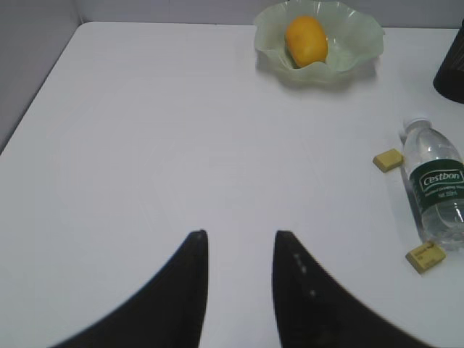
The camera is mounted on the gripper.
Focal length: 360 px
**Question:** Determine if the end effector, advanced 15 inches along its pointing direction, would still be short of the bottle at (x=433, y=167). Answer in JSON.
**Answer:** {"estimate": false}

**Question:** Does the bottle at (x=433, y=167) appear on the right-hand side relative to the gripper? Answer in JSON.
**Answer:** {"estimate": true}

